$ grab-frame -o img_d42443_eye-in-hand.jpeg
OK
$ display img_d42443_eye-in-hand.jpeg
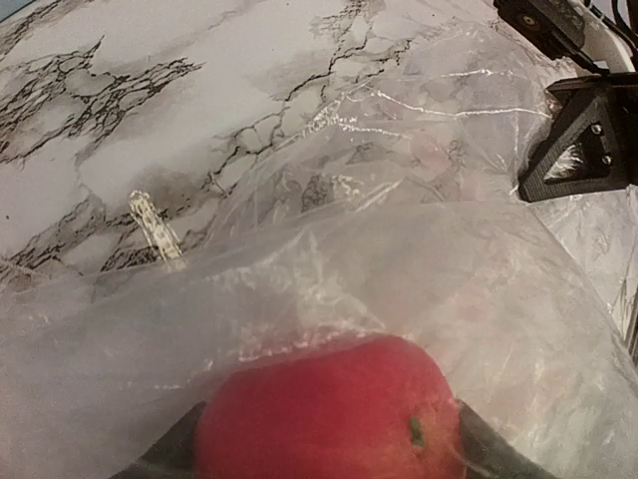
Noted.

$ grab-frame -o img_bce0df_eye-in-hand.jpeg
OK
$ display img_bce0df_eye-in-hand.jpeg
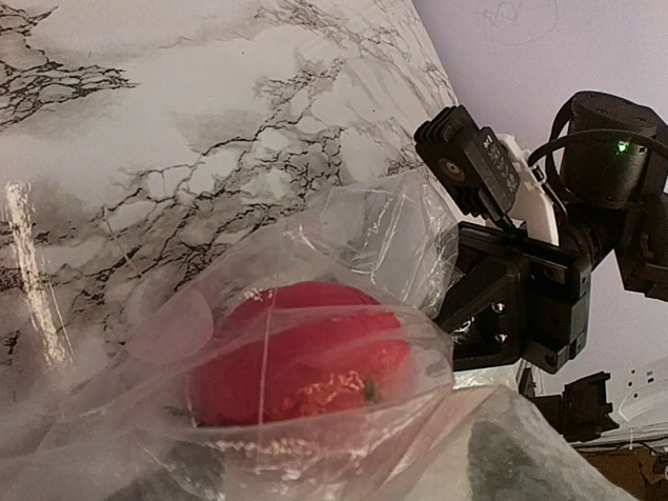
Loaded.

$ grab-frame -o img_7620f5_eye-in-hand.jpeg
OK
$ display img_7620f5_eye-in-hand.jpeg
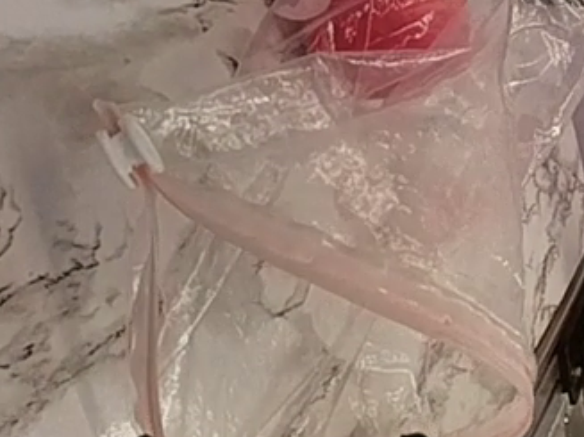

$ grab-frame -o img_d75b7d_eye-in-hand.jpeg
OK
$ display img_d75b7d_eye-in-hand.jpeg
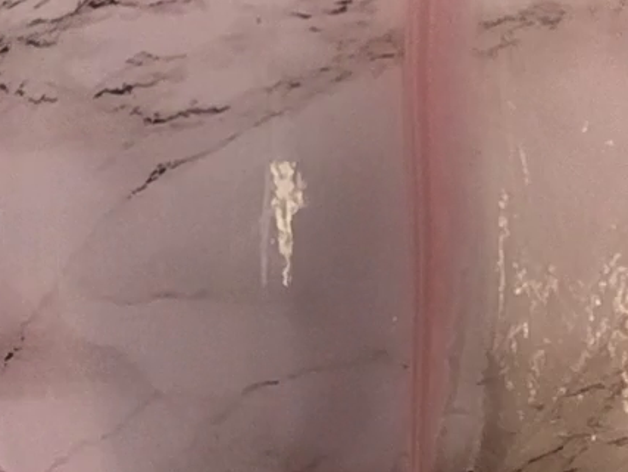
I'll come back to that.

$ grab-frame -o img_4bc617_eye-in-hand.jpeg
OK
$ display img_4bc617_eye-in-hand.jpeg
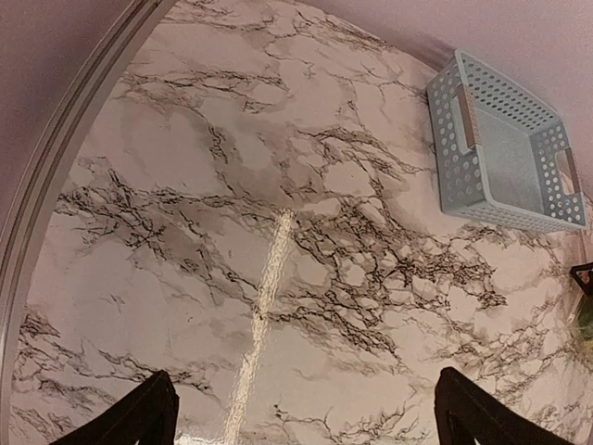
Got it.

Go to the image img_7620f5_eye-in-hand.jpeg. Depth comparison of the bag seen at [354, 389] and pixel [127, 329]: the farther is the bag seen at [354, 389].
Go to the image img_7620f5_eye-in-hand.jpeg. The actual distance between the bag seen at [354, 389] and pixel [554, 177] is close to 40.6 centimetres.
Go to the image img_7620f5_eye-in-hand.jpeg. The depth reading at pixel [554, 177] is 56.8 centimetres.
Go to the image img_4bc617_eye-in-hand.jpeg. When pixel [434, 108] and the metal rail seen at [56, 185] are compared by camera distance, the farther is pixel [434, 108].
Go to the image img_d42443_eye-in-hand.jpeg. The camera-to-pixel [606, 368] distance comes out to 22.3 centimetres.
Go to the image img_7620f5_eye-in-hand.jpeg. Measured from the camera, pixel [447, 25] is 23.6 centimetres away.
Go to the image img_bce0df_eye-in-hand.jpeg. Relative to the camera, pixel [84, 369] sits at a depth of 9.4 centimetres.
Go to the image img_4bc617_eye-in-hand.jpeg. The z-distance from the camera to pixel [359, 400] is 27.9 centimetres.
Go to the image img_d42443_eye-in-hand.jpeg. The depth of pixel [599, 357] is 21.9 centimetres.
